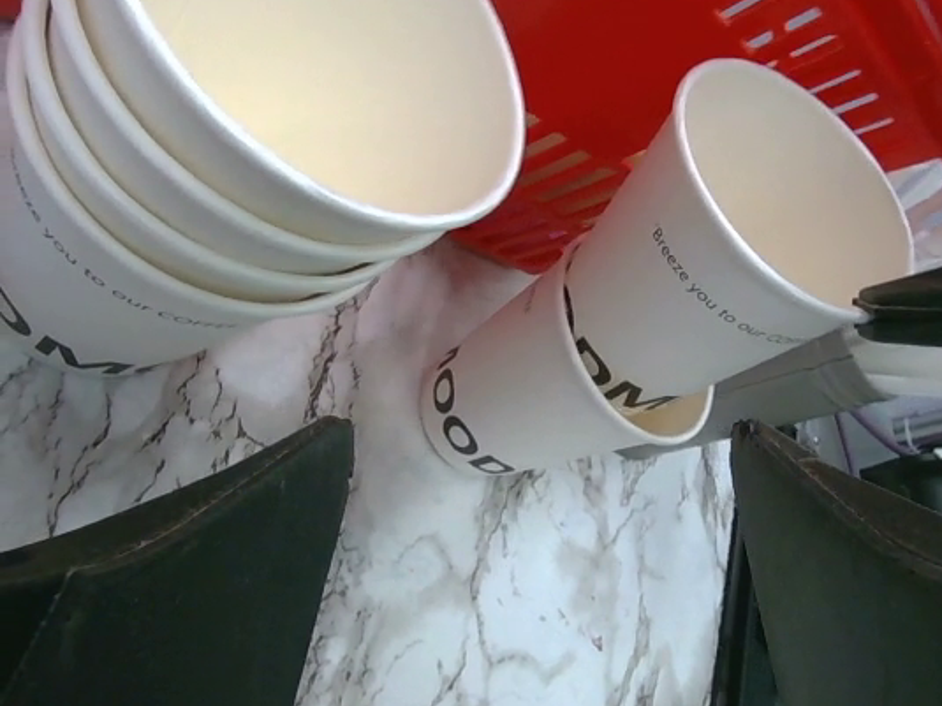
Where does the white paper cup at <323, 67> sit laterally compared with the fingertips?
In the left-right direction, the white paper cup at <323, 67> is displaced from the claw by 56 millimetres to the left.

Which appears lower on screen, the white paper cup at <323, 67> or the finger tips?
The finger tips are lower in the picture.

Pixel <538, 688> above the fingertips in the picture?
No.

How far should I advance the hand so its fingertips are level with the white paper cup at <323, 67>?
The along-axis distance from the fingertips to the white paper cup at <323, 67> works out to 86 millimetres.

